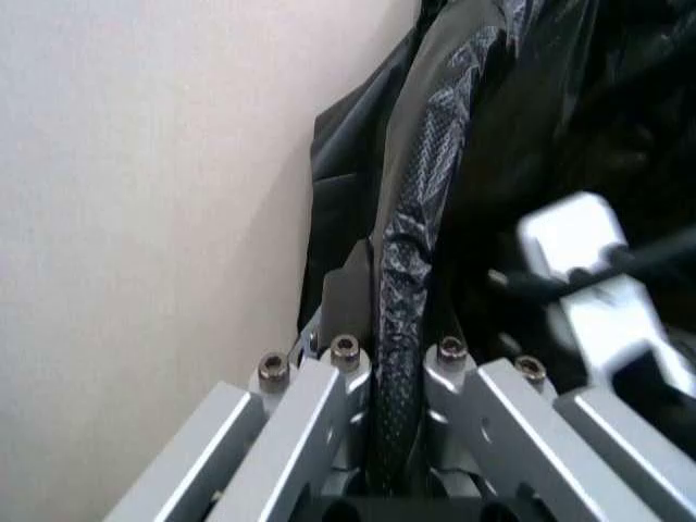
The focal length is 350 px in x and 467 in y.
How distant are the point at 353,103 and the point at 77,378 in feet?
1.291

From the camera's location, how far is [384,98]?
345mm

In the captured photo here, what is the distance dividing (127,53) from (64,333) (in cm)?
24.1

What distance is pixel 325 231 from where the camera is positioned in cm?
35.6

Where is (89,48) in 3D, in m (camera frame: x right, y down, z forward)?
(-0.237, -0.149, 0.323)

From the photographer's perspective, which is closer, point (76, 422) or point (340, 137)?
point (340, 137)

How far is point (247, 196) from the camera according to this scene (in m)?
0.394

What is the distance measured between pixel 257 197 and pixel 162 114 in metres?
0.111

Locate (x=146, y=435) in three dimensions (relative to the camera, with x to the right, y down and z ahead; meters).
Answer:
(-0.255, 0.164, 0.447)

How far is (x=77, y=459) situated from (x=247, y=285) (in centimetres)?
27.1

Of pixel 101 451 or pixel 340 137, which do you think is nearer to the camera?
pixel 340 137

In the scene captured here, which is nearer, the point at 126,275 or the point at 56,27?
the point at 56,27

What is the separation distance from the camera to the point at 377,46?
37.8 cm

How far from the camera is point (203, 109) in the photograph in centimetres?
35.9

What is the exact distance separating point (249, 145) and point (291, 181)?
0.054 meters

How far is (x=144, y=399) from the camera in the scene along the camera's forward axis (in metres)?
0.433

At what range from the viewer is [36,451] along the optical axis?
421 mm

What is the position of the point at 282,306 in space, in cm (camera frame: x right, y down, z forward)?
(-8.0, 4.0, 44.1)

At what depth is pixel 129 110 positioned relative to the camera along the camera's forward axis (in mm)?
344

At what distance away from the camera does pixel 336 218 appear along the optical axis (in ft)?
1.160

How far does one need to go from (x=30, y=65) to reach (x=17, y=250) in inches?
5.53
